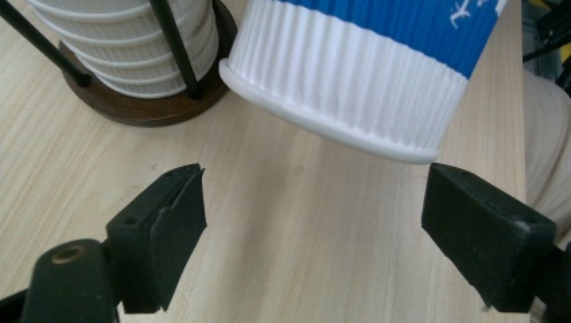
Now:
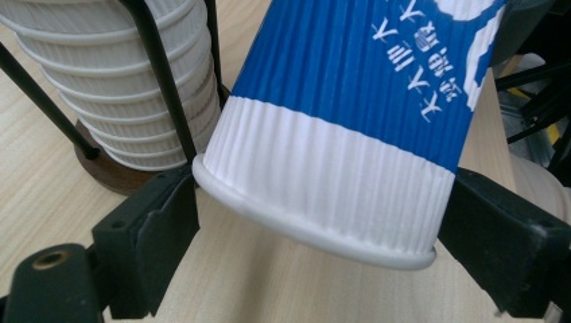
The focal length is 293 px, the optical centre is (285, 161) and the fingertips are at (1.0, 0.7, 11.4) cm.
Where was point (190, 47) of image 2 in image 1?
out of view
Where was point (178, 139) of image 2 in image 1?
[175, 62]
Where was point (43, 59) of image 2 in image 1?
out of view
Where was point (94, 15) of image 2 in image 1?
out of view
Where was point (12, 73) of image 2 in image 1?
out of view
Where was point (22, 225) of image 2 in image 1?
[27, 156]
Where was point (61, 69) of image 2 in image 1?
out of view
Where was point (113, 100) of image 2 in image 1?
[98, 18]
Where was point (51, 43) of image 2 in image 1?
out of view
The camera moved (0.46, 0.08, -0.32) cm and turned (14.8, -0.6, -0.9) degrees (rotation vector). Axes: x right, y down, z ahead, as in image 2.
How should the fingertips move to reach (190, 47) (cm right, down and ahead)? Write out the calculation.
Same point in image 1: out of view, so can't triangulate
Estimated depth ≈ 13.0 cm
Right of the camera = (x − centre x) × depth / focal length = (190 − 285) × 13.0 / 293 = -4.2 cm
Down from the camera = (y − centre y) × depth / focal length = (47 − 161) × 13.0 / 293 = -5.1 cm
Offset = (right, down, depth) − fingertips = (-4.2, -5.1, 13.0) − (1.0, 0.7, 11.4) = (-5.2, -5.8, 1.6) cm
If I closed now, would that point be between the fingertips? no
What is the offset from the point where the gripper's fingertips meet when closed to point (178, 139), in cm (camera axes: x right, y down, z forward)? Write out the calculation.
Same point in image 1: (175, 62)
Lens distortion: small
Without the rotation = (175, 62) rotated by (-14.8, 0.6, 0.9) degrees = (185, 140)
Disparity in x = 185 − 178 = 7 px, too small to triangulate
Estimated depth ≈ 16.1 cm
Right of the camera = (x − centre x) × depth / focal length = (178 − 285) × 16.1 / 293 = -5.9 cm
Down from the camera = (y − centre y) × depth / focal length = (139 − 161) × 16.1 / 293 = -1.2 cm
Offset = (right, down, depth) − fingertips = (-5.9, -1.2, 16.1) − (1.0, 0.7, 11.4) = (-6.9, -1.9, 4.7) cm
If I closed now, would that point be between the fingertips? no
